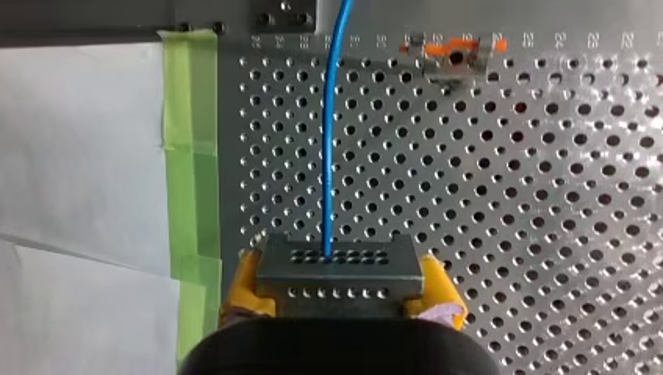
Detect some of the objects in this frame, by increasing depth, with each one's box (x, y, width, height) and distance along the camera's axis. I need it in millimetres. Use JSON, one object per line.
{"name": "green tape", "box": [159, 31, 61, 328], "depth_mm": 389}
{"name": "white paper sheet", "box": [0, 44, 169, 231], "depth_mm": 441}
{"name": "white paper sheet", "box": [0, 242, 180, 133], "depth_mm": 490}

